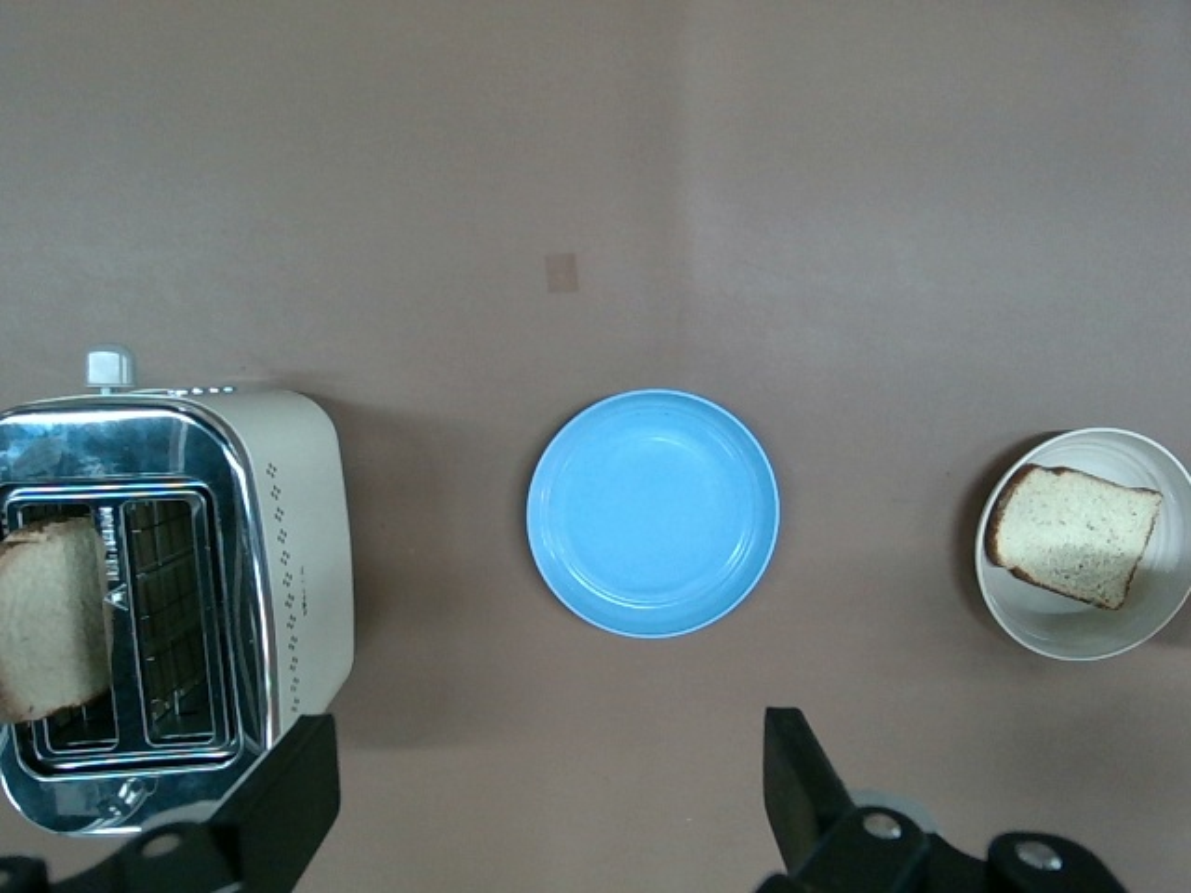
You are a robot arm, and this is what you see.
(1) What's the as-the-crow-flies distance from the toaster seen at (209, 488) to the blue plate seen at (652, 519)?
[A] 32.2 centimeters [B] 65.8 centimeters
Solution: A
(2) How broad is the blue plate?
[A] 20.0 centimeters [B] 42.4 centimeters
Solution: A
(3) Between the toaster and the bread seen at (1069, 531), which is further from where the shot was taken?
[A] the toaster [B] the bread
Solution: B
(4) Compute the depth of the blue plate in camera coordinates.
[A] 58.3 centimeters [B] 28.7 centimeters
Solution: A
